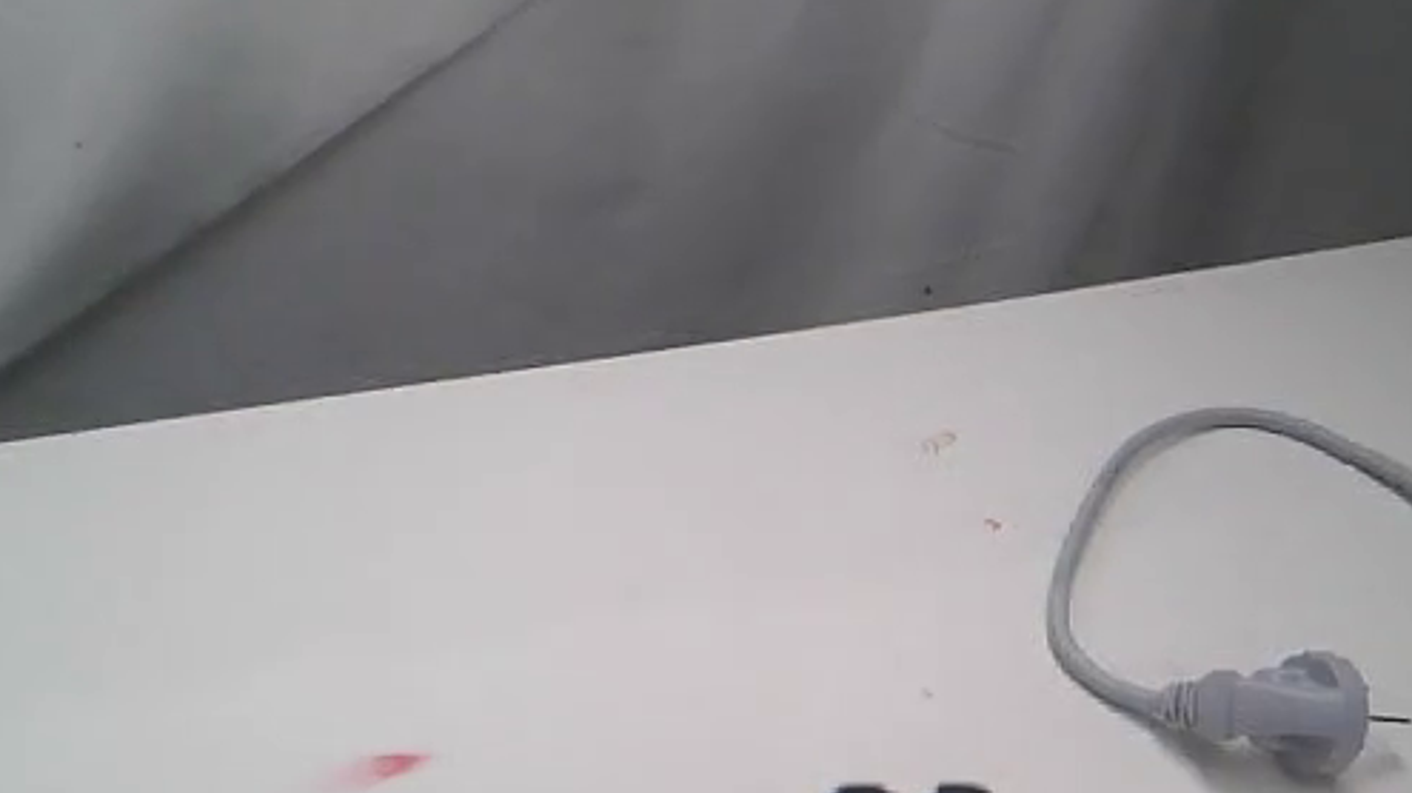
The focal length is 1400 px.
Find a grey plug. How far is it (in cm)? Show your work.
Location: (1302, 711)
Endpoints: (1156, 715), (1367, 715)
Span in pixels = 1367 - 1156 = 211 px
Real span ≈ 6.2 cm
Depth = focal length × real span / span in pixels = 1400 × 6.2 / 211 = 41.1 cm
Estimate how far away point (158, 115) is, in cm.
86.8
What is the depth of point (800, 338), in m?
0.69
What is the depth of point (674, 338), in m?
1.00
